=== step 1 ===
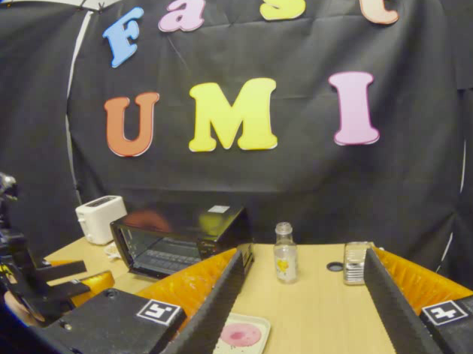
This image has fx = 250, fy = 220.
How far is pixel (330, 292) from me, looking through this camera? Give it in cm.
Approx. 52.2 centimetres

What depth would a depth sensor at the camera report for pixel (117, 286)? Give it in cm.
Approx. 59.4 centimetres

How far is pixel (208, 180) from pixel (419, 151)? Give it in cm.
Approx. 85.0 centimetres

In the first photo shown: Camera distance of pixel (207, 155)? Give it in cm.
Approx. 97.6 centimetres

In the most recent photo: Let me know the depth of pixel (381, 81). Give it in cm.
Approx. 70.2 centimetres

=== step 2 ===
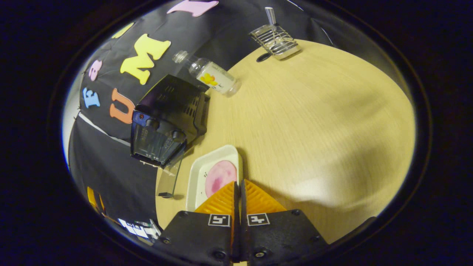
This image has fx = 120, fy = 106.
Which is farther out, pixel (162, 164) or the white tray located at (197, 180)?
Pixel (162, 164)

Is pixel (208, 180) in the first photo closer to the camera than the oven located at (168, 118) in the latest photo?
No

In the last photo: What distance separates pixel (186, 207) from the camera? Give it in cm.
Approx. 18.2 centimetres

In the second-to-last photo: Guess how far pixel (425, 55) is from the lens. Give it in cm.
Approx. 61.5 centimetres

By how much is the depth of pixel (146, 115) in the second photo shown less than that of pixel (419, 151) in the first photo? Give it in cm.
50.7 centimetres

